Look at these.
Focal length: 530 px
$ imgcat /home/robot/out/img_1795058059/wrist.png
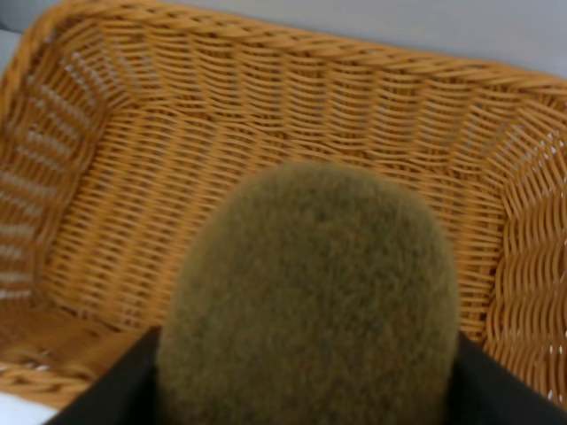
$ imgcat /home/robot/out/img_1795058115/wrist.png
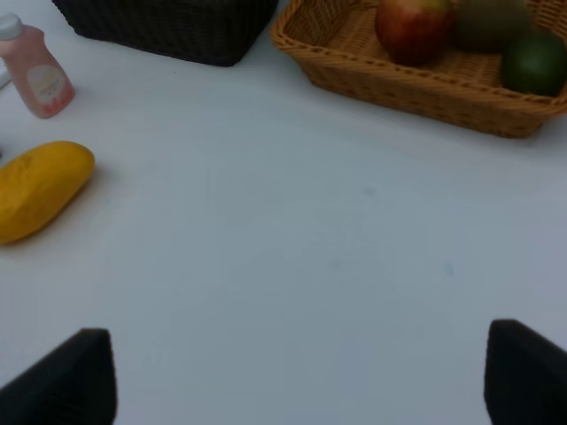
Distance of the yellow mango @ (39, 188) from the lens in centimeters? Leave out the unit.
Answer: 45.0
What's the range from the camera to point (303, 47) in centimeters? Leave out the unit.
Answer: 51.0
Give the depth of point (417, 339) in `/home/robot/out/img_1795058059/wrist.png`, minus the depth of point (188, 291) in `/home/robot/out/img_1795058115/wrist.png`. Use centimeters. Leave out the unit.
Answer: -34.6
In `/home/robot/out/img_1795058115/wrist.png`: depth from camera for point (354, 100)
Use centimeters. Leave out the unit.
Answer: 56.1
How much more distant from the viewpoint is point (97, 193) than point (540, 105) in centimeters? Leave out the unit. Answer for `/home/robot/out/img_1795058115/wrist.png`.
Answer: 6.8
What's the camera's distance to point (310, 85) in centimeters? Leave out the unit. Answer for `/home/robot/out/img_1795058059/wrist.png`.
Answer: 28.5
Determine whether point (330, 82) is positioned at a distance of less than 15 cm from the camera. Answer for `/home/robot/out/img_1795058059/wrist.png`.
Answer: no
